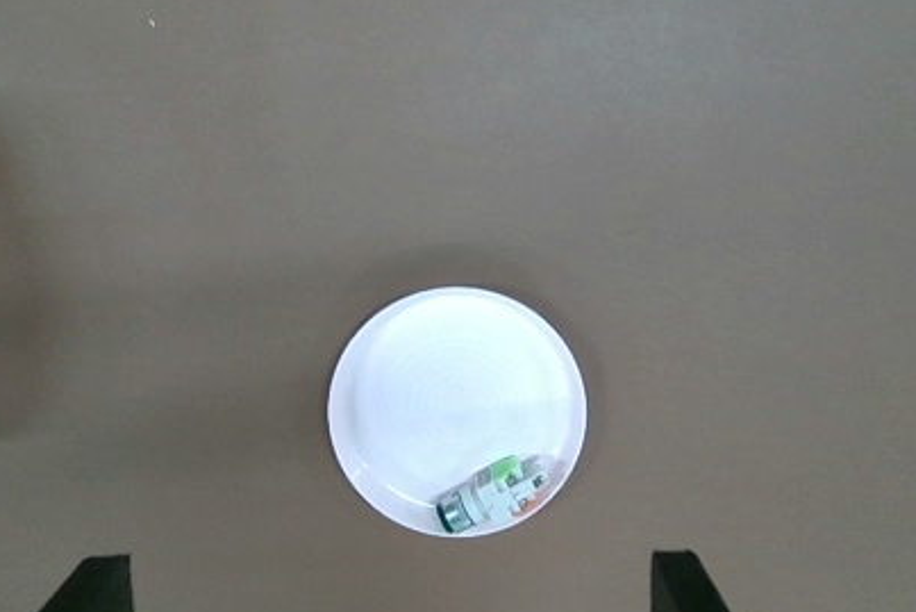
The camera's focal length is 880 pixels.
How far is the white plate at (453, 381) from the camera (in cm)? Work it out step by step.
Real span ≈ 18.4 cm
Opposite edges: (368, 501), (545, 324)
Apparent span = √((545 − 368)² + (501 − 324)²) = 250 px
Distance = focal length × real span ÷ apparent span = 880 × 18.4 ÷ 250 = 64.8 cm
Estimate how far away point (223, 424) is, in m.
0.651
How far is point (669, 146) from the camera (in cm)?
61.9
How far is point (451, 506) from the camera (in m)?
0.630
